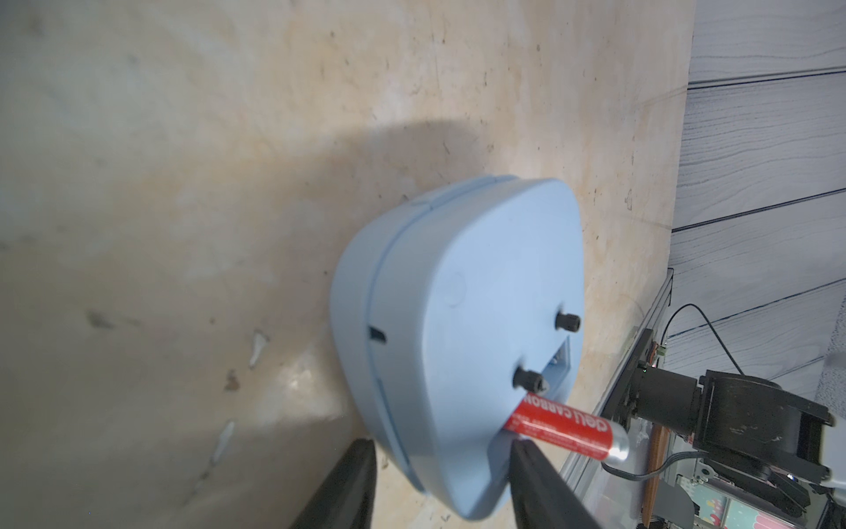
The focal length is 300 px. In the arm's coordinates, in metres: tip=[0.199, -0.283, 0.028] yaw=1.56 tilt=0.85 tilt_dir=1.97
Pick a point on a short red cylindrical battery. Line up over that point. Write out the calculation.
Short red cylindrical battery: pixel (563, 428)
Going straight down, the gripper lands at: (431, 446)
Offset right in the picture ≈ 0.023 m
Offset up in the picture ≈ 0.010 m
Picture right, in the arm's axes = (cos(yaw), sin(yaw)) = (cos(1.56), sin(1.56)) = (0.011, 1.000)
Picture up, in the arm's axes = (-sin(yaw), cos(yaw)) = (-1.000, 0.011)
Move = offset right × picture right + offset up × picture up = 0.023 × (0.011, 1.000) + 0.010 × (-1.000, 0.011) = (-0.010, 0.023) m
Goal = tip + move = (0.199, -0.283) + (-0.010, 0.023) = (0.189, -0.260) m
Distance to move = √((-0.010)² + 0.023²) = 0.025 m
Lined up before moving (within 0.02 m)? 0.025 ≥ 0.02, so no
